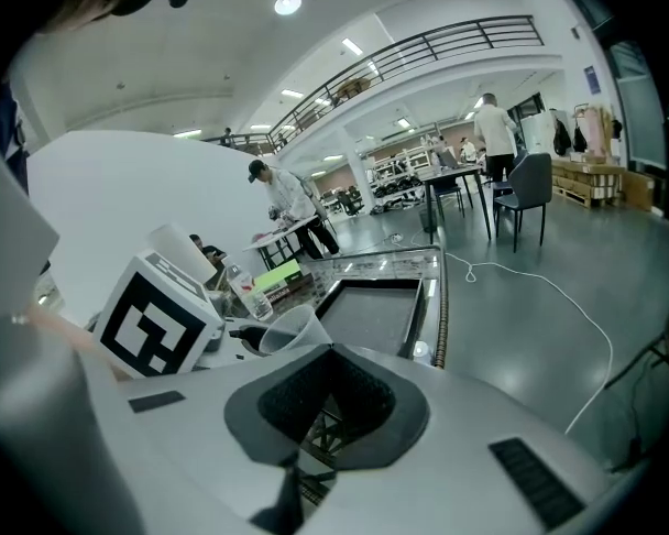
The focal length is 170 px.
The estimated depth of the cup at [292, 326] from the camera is 0.195 m.
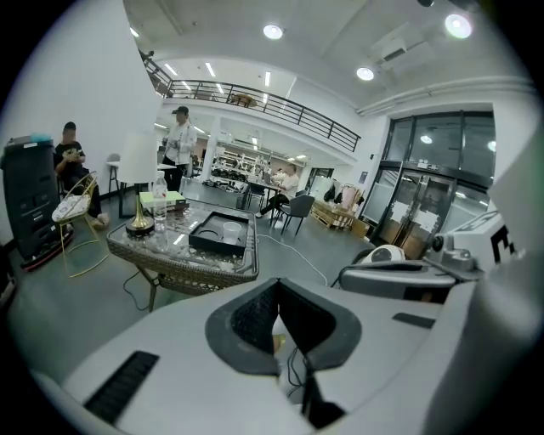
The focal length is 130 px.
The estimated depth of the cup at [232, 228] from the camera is 0.493 m.
